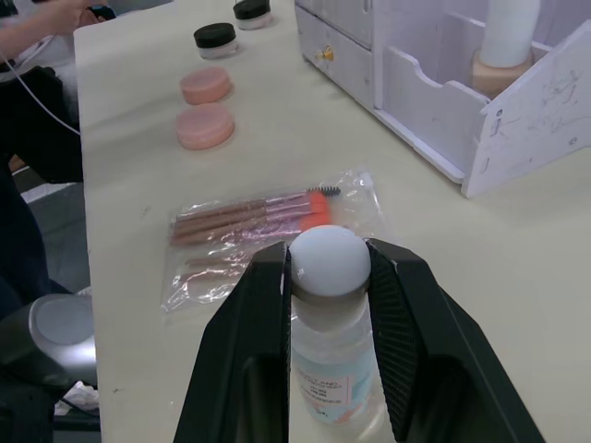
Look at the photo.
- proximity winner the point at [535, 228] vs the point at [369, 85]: the point at [535, 228]
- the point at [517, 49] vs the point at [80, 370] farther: the point at [80, 370]
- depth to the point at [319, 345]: 4 inches
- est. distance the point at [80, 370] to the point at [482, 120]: 15 inches
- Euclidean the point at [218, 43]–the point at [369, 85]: 10 inches
